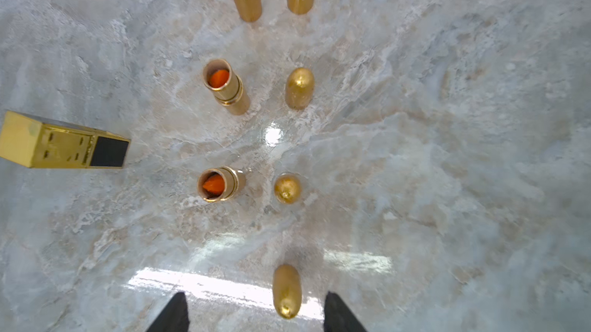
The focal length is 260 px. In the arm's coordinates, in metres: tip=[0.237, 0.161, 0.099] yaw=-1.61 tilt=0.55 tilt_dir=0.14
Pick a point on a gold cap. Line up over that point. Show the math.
Gold cap: at (287, 290)
Spot straight below the gripper: (275, 243)
Offset right in the image ≈ 0.009 m
Offset up in the image ≈ -0.019 m
Image right, in the arm's axes = (cos(yaw), sin(yaw)) = (cos(-1.61), sin(-1.61)) = (-0.039, -0.999)
Image up, in the arm's axes = (-sin(yaw), cos(yaw)) = (0.999, -0.039)
Move = offset right × image right + offset up × image up = 0.009 × (-0.039, -0.999) + (-0.019) × (0.999, -0.039) = (-0.019, -0.008) m
Goal = tip + move = (0.237, 0.161) + (-0.019, -0.008) = (0.218, 0.153) m
Length of the move = √((-0.019)² + (-0.008)²) = 0.021 m
Already lined up (within 0.02 m)? 0.021 ≥ 0.02, so no
